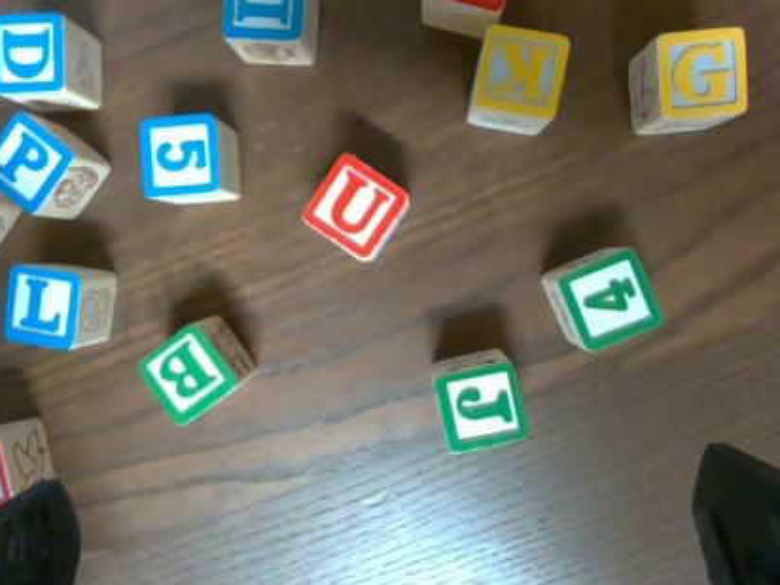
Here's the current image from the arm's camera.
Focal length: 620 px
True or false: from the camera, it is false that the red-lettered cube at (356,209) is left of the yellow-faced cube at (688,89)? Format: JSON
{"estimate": "false"}
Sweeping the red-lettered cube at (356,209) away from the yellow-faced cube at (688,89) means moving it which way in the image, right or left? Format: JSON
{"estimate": "left"}
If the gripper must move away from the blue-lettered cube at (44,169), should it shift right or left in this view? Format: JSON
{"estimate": "right"}
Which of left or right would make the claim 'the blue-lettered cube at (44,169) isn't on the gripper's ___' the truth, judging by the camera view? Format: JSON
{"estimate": "right"}
